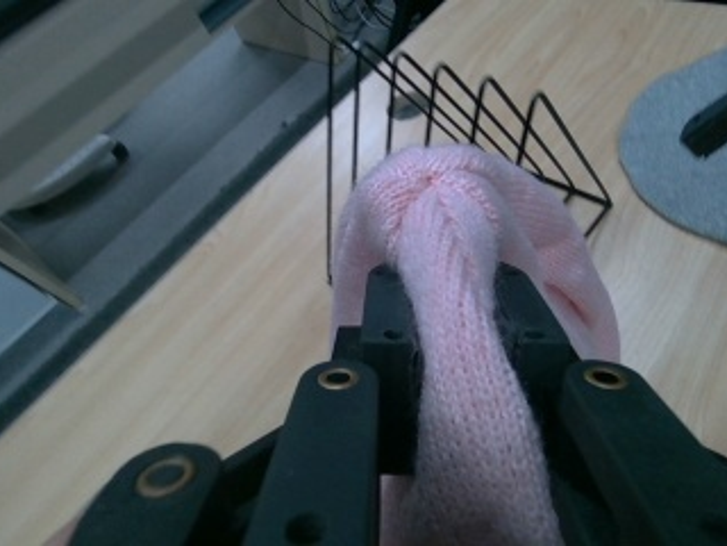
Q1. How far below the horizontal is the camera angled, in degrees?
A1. 51 degrees.

